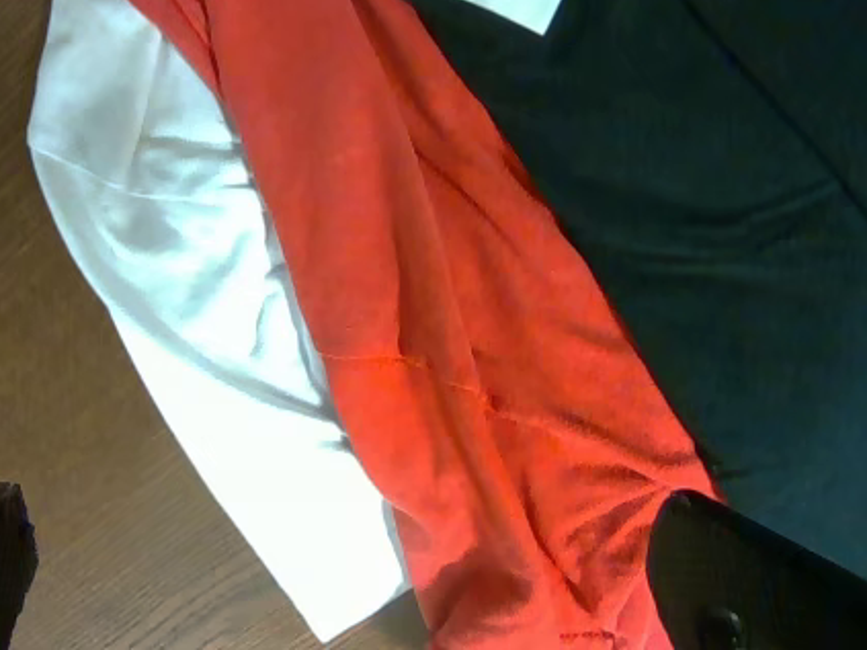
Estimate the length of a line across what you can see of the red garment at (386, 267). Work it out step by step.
Physical size ≈ 8.4 cm
Edges: (304, 310), (531, 195)
Size in the image = √((531 − 304)² + (310 − 195)²) = 254 px
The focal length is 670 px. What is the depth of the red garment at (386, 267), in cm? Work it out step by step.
Depth = focal length × physical size / size in the image = 670 × 8.4 / 254 = 22.2 cm
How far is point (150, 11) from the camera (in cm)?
22.5
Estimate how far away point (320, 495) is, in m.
0.250
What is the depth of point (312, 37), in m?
0.214
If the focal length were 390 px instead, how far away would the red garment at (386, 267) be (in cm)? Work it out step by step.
Depth = focal length × physical size / size in the image = 390 × 8.4 / 254 = 12.9 cm
